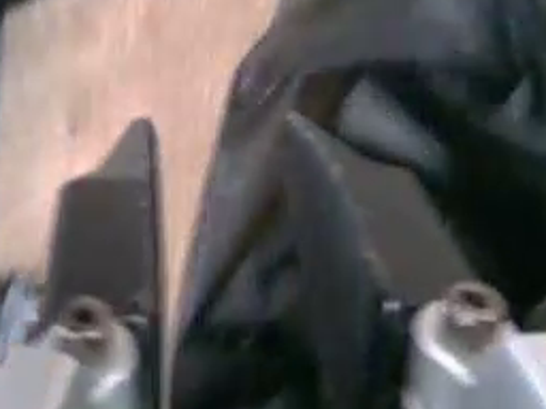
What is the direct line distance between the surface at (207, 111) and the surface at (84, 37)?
Approximately 7.3 in.
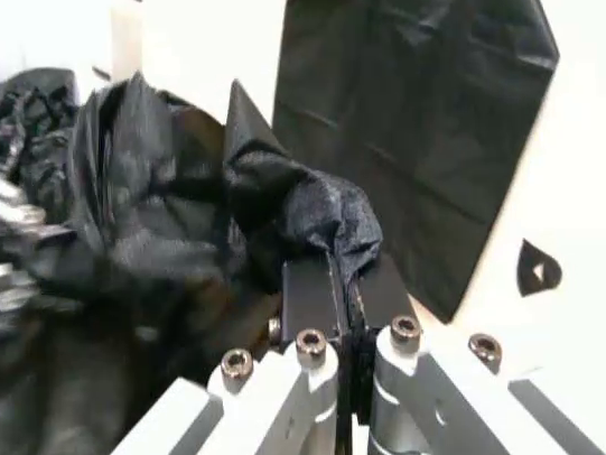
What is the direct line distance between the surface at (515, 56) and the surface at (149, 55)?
Approximately 26.1 in.
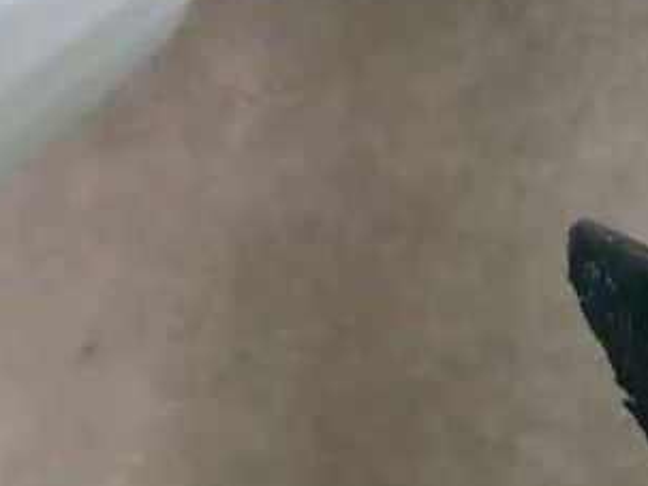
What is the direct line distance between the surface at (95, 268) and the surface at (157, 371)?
Approximately 4.7 in.
